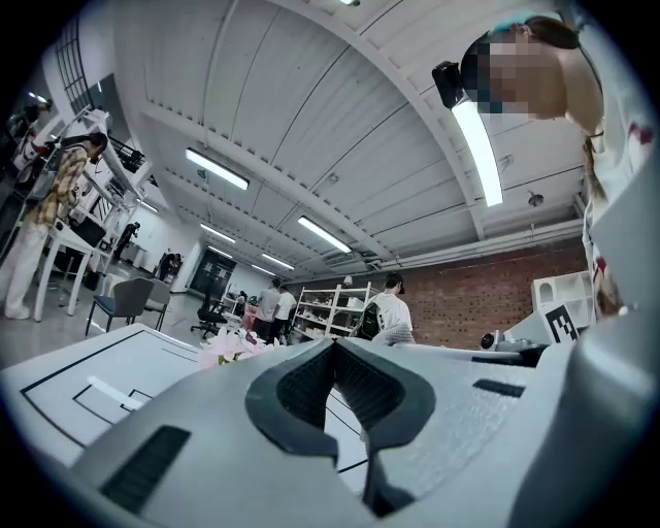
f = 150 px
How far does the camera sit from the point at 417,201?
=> 210.1 cm
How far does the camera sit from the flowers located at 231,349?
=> 25.4 cm
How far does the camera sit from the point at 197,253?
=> 460.8 cm
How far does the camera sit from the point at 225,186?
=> 284.3 cm
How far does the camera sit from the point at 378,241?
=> 337.5 cm
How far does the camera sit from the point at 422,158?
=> 149.1 cm
